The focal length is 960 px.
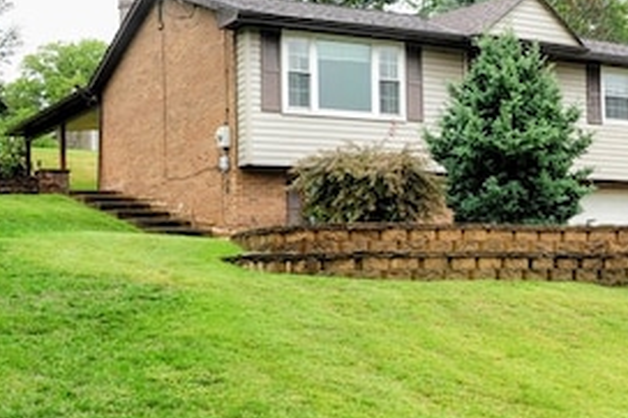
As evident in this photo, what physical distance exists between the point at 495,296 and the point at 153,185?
12.1m

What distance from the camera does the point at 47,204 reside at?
19987 millimetres

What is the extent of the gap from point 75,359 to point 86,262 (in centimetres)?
349

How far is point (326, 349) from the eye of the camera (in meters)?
7.51

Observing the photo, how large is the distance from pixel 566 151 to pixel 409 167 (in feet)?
9.27

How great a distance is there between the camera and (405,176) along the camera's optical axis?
1318 centimetres

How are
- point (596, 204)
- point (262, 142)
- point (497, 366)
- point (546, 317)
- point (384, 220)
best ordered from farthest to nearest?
point (596, 204) → point (262, 142) → point (384, 220) → point (546, 317) → point (497, 366)

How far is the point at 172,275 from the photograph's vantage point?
9.84m

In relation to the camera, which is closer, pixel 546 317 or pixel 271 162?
pixel 546 317

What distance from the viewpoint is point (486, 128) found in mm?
14417

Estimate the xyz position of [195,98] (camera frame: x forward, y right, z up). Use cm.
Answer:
(1922, -220, 209)

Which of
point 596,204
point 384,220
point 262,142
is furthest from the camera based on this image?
point 596,204

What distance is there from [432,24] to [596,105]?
3.98m

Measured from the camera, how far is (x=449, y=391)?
6.88 meters

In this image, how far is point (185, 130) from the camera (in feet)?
64.7

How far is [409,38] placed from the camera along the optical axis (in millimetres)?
18191

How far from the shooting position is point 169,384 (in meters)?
6.41

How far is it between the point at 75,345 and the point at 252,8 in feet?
35.6

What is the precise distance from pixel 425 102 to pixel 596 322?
362 inches

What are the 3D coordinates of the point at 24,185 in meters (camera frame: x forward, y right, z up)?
(23.07, -6.37, 0.47)

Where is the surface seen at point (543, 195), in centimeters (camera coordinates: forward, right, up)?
(1437, 350, 23)

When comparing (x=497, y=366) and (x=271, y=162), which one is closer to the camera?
(x=497, y=366)

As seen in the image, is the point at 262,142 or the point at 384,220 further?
the point at 262,142
